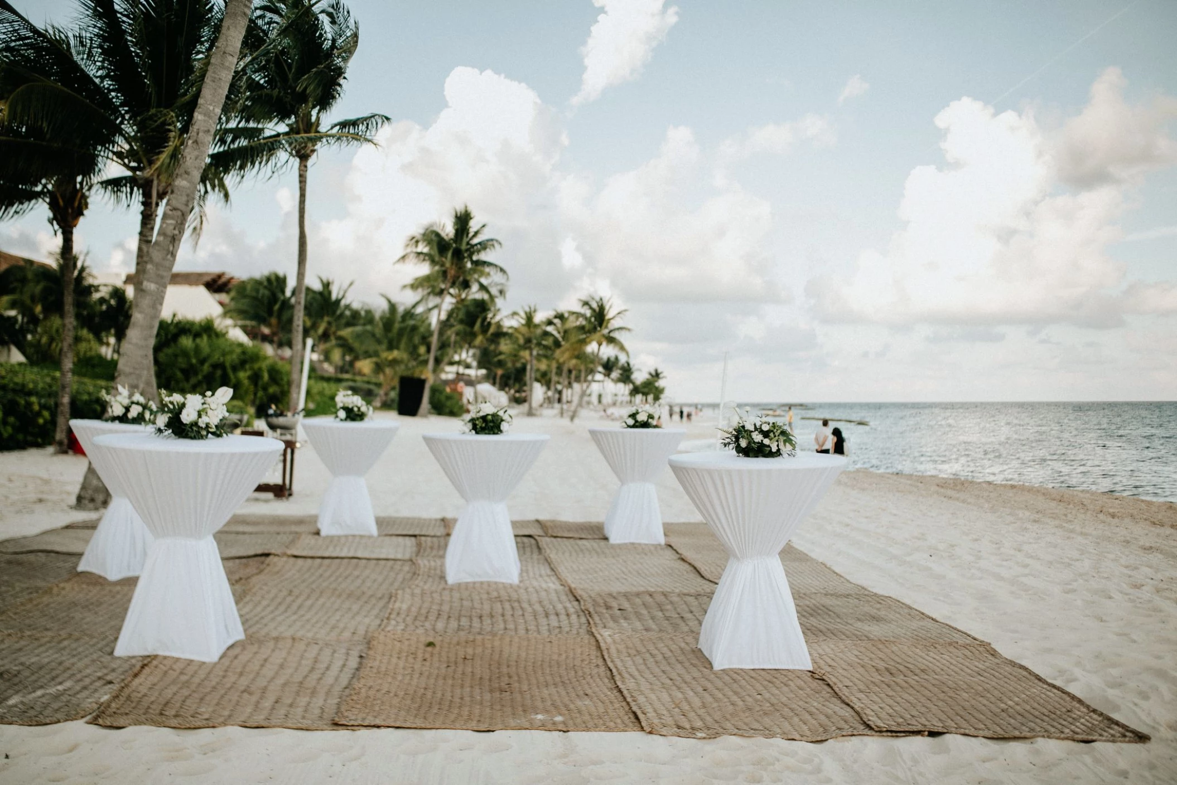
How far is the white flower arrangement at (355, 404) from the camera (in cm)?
584.8
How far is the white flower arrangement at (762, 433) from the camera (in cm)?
324.6
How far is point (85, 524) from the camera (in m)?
5.574
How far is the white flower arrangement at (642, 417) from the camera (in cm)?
591.0
